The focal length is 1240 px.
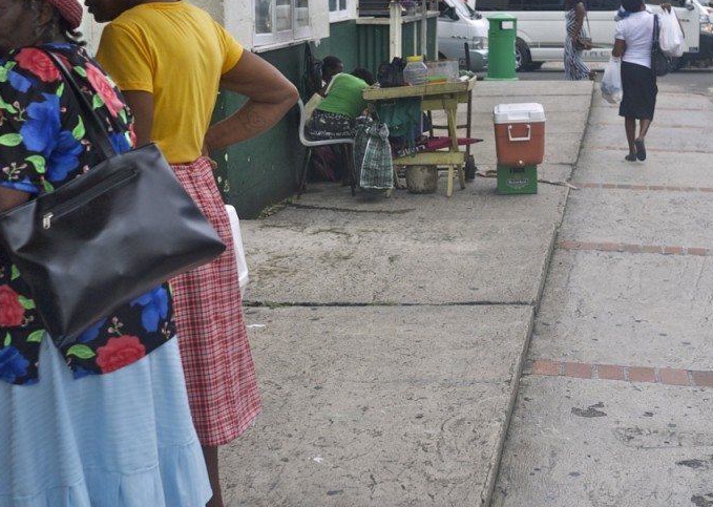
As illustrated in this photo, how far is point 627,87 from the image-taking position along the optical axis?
11964 mm

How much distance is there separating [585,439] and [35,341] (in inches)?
112

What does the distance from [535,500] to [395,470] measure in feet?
1.70

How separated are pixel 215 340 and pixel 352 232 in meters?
5.10

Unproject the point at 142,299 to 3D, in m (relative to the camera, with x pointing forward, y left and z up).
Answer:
(2.82, 0.48, -0.10)

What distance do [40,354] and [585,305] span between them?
15.4 ft

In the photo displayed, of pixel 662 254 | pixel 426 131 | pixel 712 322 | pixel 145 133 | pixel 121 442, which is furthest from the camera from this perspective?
pixel 426 131

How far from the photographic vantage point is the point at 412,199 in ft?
32.3

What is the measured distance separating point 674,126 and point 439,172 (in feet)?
18.7

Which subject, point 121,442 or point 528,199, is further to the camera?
point 528,199

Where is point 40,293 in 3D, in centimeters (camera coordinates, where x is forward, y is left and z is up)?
(257, 64, -8)

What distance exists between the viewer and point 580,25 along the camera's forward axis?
67.7ft

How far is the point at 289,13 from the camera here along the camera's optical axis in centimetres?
1007

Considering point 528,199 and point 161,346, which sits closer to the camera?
point 161,346

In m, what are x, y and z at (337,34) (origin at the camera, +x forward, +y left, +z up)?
(12.33, 0.19, 2.17)

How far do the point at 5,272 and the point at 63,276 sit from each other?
0.19 metres

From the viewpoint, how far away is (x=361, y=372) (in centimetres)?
548

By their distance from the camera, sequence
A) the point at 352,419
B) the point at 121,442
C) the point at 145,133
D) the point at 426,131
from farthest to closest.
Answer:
the point at 426,131 → the point at 352,419 → the point at 145,133 → the point at 121,442

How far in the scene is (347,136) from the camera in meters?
9.83

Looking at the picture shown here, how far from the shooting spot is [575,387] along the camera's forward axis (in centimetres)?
558

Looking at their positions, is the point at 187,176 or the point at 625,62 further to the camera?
the point at 625,62

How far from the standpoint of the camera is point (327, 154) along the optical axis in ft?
34.7

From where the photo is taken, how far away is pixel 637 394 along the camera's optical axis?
5.49m
